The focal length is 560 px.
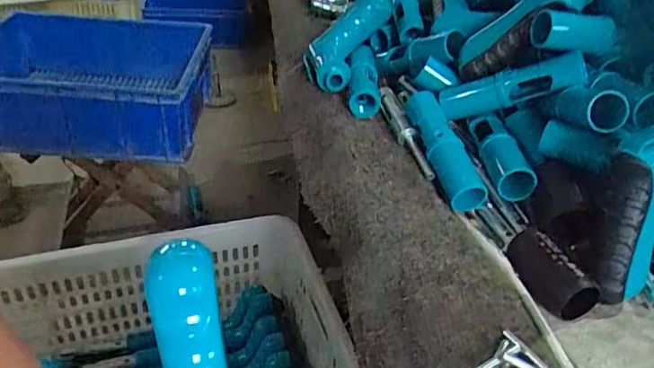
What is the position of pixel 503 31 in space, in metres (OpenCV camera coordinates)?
(0.140, -0.120, 0.442)

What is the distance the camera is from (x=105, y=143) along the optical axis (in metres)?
0.937

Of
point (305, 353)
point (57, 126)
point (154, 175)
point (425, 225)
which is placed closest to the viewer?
point (425, 225)

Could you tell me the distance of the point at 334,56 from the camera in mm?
508

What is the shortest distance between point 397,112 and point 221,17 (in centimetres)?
82.8

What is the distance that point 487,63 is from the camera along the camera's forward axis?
17.84 inches

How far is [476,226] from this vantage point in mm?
414

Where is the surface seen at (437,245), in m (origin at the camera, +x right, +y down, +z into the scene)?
(0.075, 0.042, 0.377)

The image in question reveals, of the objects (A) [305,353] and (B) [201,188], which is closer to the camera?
(A) [305,353]

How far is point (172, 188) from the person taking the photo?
1.322 meters

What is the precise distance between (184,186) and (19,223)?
0.353 meters

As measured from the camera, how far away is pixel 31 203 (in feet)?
3.974

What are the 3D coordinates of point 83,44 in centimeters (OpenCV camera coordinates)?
(-36.5, -21.0, 84.1)

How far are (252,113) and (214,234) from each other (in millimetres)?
582

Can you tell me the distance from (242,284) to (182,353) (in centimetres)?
62.9

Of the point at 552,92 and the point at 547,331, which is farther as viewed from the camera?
the point at 552,92

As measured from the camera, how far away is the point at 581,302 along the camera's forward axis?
349 millimetres

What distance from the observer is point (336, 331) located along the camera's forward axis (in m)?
0.795

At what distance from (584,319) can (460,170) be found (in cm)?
13.2

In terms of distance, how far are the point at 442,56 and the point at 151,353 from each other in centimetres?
64.3

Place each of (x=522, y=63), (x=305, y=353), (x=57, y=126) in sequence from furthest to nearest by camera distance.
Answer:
1. (x=57, y=126)
2. (x=305, y=353)
3. (x=522, y=63)

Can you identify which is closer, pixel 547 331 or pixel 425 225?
pixel 547 331

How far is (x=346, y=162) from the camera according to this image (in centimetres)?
43.7
